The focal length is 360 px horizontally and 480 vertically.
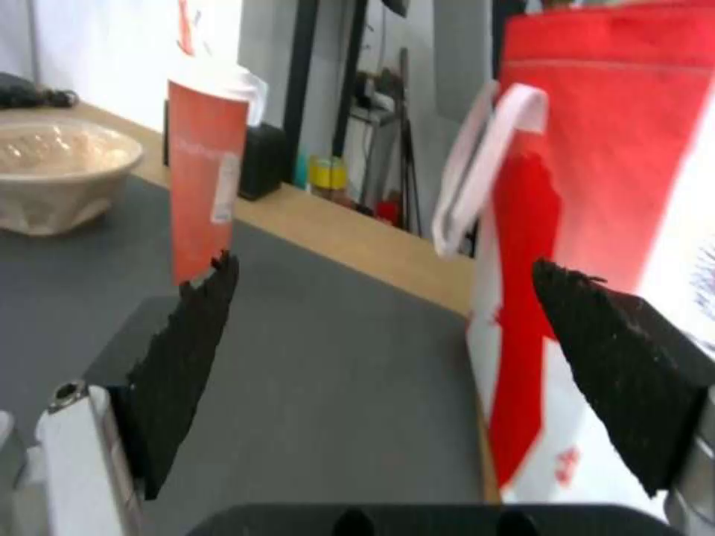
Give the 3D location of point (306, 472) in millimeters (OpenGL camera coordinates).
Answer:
(-42, -126, -293)

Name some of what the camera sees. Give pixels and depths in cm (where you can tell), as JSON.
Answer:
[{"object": "beige bowl", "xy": [56, 172]}, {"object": "red-and-white takeout bag", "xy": [596, 208], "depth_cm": 20.9}, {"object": "tall red cup", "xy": [205, 190], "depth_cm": 37.2}]

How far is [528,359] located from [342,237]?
1.292 feet

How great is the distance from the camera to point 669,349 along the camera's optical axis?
0.078 m

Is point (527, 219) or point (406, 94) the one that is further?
point (406, 94)

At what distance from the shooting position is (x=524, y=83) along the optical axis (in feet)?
0.890

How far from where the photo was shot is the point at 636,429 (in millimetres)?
83

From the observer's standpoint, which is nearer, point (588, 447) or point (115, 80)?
point (588, 447)

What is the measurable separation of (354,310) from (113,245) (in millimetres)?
297

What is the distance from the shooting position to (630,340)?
8.5 cm

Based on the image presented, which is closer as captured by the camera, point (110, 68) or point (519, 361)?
point (519, 361)

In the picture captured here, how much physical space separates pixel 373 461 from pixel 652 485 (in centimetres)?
26.3

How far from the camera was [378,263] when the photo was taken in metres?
0.589

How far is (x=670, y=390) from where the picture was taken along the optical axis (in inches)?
2.93

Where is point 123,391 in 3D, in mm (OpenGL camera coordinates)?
(-47, -19, -72)

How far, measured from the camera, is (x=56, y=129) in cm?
48.6

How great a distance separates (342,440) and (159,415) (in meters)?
0.263

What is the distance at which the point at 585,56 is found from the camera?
8.22 inches
